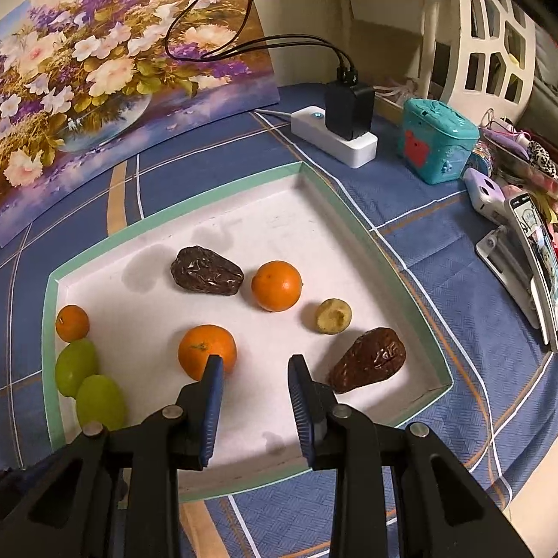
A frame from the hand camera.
Input: If the small yellow fruit at (334,316) were picked up and set down at the teal toy box at (437,140), which way would it have moved across the image: left or right?
Output: Right.
Input: Vertically in the frame, which direction is the small yellow fruit at (334,316) from the flower painting: down or up?
Output: Down.
Input: in the frame, does the flower painting sit left or right of the teal toy box at (437,140)?
Output: Left.
Input: From the camera's view, to reach the white power strip, which way must the flower painting travel horizontally?
Output: Right.
Input: From this view, does the small yellow fruit at (334,316) appear wider than 12 mm? Return a boolean.
Output: True
Input: Camera-relative depth: does the small yellow fruit at (334,316) move closer or farther to get to the white power strip?
Output: Farther.
Input: To get the small yellow fruit at (334,316) onto the white power strip, is the required image direction down or up?
Output: Up.
Input: Which way does the teal toy box at (437,140) have to go in the picture to reach the small yellow fruit at (334,316)? Up or down?
Output: Down.
